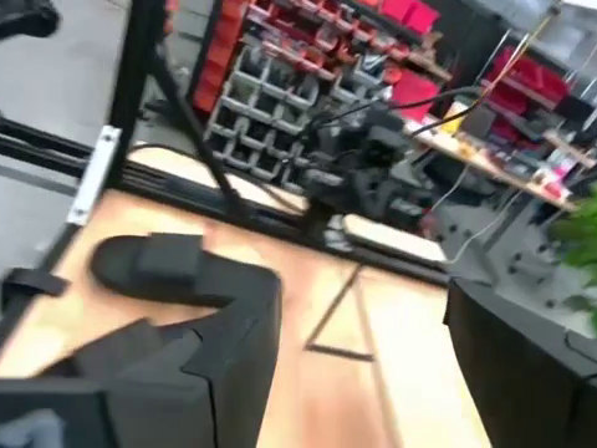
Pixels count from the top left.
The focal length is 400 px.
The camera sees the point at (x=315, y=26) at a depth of 194.0 cm.
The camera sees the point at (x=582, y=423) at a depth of 5.4 cm.
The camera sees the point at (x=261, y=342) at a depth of 8.3 cm.
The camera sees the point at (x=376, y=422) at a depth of 50.1 cm.
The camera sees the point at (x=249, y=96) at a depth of 207.6 cm.
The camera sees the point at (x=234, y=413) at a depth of 6.9 cm.
